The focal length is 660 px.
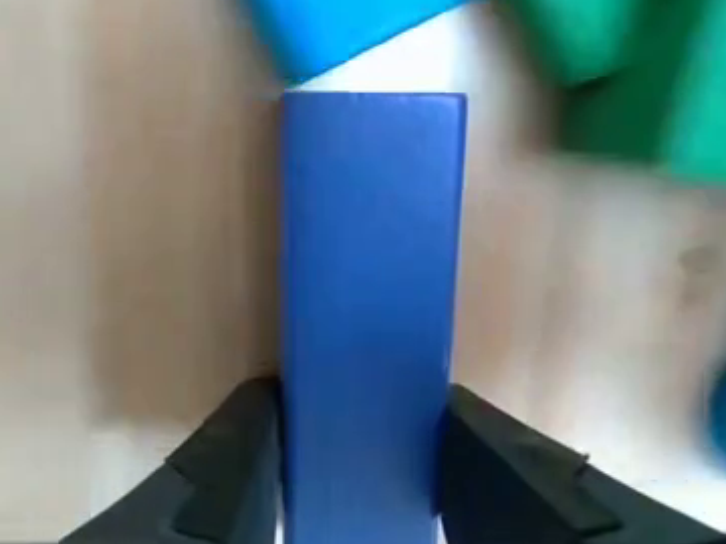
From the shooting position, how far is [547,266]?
110mm

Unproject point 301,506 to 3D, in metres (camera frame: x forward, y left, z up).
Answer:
(0.097, 0.009, -0.036)

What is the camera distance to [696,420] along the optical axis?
0.407 feet

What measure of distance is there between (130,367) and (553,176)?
7.4 cm

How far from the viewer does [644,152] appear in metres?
0.09

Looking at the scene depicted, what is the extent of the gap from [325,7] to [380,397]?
0.174 ft

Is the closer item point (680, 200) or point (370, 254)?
point (370, 254)

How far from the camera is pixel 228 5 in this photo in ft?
0.30

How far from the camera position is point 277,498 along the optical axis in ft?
0.32

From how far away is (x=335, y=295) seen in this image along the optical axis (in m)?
0.09

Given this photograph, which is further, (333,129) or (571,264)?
(571,264)

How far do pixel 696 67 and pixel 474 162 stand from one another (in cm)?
3.2

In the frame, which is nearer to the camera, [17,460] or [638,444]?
[17,460]

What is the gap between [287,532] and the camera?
0.10m

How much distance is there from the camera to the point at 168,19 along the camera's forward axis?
89mm

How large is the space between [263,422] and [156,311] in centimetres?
2.7

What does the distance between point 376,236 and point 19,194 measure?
0.05 metres

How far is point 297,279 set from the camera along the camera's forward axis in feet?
0.29

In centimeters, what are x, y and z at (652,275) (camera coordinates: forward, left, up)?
(11.5, -4.8, -0.1)

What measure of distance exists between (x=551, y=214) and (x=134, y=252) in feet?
0.22

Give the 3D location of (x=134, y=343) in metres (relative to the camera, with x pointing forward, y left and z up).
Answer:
(0.099, 0.036, -0.011)
